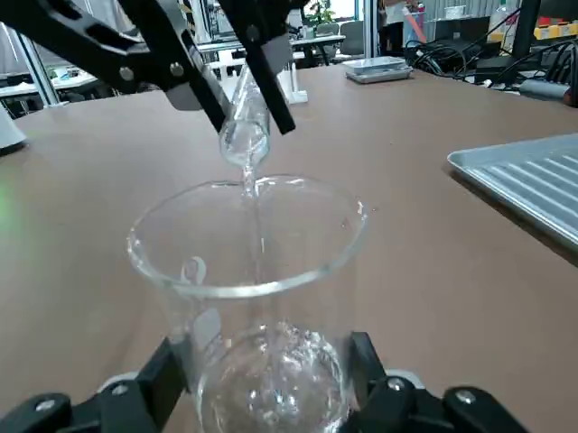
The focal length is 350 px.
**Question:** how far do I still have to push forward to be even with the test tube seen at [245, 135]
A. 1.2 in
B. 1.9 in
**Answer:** A

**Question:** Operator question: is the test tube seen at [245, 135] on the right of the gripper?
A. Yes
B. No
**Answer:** B

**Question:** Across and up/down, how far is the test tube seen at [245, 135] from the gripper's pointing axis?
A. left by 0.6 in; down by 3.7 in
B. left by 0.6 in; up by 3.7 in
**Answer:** B

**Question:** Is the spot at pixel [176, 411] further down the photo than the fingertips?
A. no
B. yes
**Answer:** B

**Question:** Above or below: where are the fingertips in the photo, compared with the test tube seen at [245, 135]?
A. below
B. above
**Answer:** A

